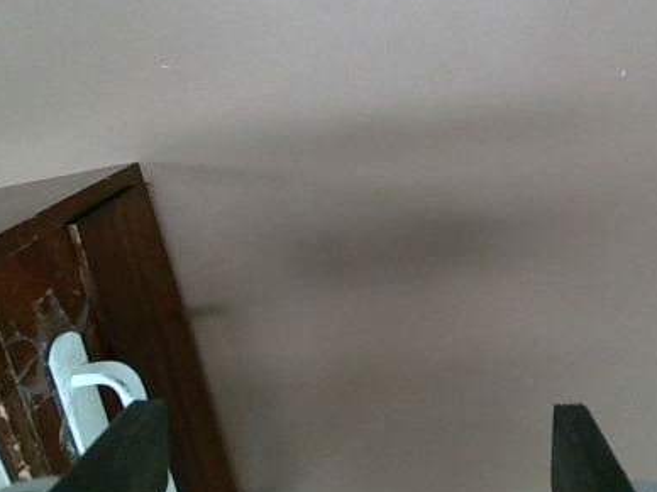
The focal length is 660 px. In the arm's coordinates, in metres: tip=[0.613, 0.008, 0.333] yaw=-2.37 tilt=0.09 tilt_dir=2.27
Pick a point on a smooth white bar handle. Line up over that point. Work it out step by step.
Smooth white bar handle: pixel (71, 369)
Spot straight below the gripper: (387, 128)
Gap right in the image ≈ -0.169 m
Gap up in the image ≈ -0.099 m
Image right, in the arm's axes = (cos(yaw), sin(yaw)) = (cos(-2.37), sin(-2.37)) = (-0.717, -0.697)
Image up, in the arm's axes = (-sin(yaw), cos(yaw)) = (0.697, -0.717)
Move = gap right * image right + gap up * image up = -0.169 * (-0.717, -0.697) + (-0.099) * (0.697, -0.717) = (0.052, 0.189) m
New position = tip + move = (0.613, 0.008) + (0.052, 0.189) = (0.665, 0.197) m
Distance to move = sqrt(0.052^2 + 0.189^2) = 0.196 m
Lined up already (within 0.02 m)? 0.196 >= 0.02, so no
